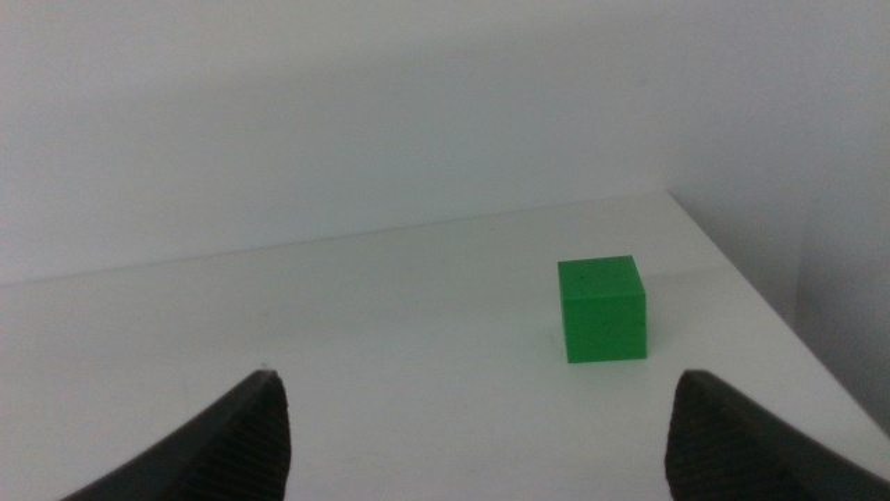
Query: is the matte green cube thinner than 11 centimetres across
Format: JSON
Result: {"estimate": true}
